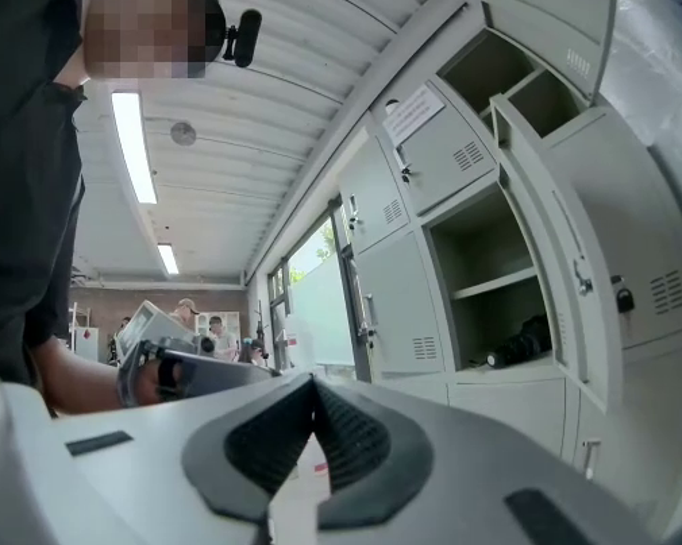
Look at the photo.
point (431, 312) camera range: 0.55 m
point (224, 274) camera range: 4.57 m
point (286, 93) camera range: 1.34 m
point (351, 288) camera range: 2.06 m
